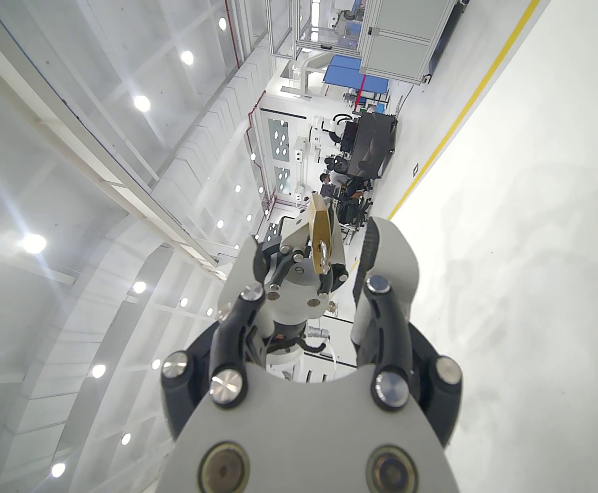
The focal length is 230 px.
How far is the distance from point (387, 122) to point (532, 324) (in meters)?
4.712

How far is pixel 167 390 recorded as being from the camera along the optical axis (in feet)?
0.247

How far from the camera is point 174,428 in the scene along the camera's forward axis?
69 mm

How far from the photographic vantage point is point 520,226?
0.758 ft

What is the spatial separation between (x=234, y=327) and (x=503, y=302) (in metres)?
0.288

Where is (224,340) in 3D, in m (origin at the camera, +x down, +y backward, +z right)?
(0.041, -0.082, -0.029)

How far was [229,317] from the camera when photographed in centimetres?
9.3

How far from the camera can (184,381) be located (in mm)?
77

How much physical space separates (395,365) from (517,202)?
285 mm

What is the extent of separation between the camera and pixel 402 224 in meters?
0.605

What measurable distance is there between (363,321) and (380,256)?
32 mm

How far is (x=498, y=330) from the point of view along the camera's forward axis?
228mm

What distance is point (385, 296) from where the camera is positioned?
96mm

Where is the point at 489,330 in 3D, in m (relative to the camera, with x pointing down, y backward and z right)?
(0.111, -0.239, 0.212)

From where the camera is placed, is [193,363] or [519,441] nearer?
[193,363]

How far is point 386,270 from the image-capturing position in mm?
106

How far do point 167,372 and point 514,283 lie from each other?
311mm

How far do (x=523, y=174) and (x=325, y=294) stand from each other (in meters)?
0.264

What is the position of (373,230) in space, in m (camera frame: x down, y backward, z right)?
(-0.001, -0.128, 0.041)
